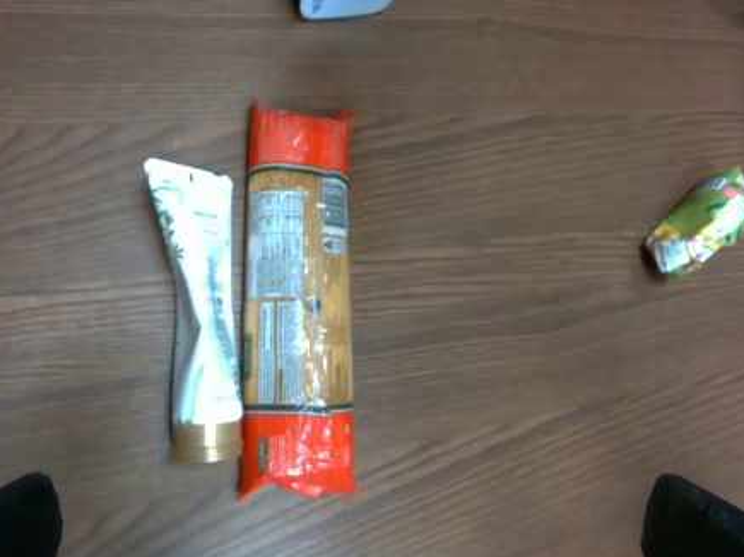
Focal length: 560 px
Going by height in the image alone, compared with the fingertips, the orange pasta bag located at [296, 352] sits higher.
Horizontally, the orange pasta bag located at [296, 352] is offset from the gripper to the left.
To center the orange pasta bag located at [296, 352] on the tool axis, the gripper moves 1.3 in left and 5.3 in down.
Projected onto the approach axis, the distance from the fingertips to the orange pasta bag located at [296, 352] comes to 11.0 in.
